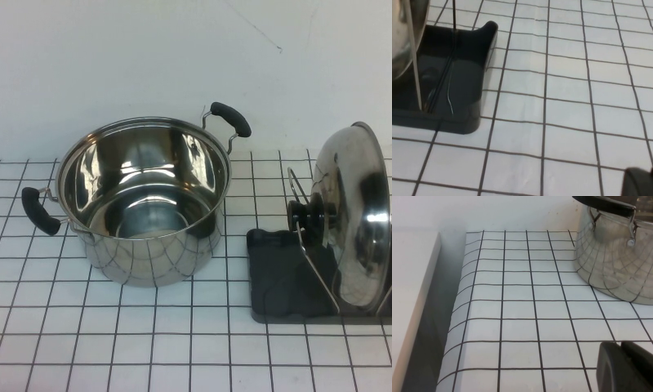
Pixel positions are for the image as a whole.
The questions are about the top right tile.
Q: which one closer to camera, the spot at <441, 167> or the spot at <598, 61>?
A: the spot at <441, 167>
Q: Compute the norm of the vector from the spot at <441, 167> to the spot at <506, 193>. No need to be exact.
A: 2 in
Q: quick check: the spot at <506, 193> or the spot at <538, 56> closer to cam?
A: the spot at <506, 193>
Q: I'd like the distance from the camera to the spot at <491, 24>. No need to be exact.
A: 15 in
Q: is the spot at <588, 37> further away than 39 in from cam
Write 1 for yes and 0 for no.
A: 0
